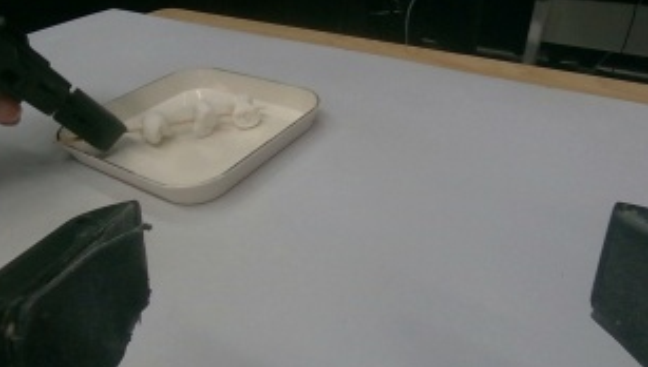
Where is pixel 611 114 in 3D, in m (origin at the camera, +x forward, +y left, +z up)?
(0.347, -0.217, 0.052)

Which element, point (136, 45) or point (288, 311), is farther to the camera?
point (136, 45)

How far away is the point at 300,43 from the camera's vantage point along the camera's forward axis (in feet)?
1.677

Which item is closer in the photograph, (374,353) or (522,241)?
(374,353)

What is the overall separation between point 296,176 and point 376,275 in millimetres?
98

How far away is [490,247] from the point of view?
0.774ft

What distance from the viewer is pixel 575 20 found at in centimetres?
152.5

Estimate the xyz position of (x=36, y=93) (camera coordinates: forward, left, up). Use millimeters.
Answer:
(270, 169, 53)

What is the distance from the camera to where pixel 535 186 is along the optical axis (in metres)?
0.277

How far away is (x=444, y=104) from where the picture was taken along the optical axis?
1.224ft

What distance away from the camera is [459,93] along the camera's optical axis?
1.277 ft

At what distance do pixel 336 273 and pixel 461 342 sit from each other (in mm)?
66

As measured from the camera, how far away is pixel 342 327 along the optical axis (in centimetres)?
19.9

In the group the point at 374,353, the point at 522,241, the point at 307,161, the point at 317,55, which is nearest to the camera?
the point at 374,353

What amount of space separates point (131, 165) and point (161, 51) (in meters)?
0.241

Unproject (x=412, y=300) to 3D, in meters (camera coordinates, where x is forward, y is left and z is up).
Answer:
(0.210, -0.041, -0.054)

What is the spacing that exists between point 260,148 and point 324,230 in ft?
0.240

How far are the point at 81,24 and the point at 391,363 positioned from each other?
626 mm

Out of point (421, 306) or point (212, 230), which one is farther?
point (212, 230)

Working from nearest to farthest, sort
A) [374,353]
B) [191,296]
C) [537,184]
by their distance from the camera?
[374,353] → [191,296] → [537,184]

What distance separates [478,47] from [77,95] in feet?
5.557

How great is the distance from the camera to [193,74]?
40.8 cm

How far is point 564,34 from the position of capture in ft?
5.140
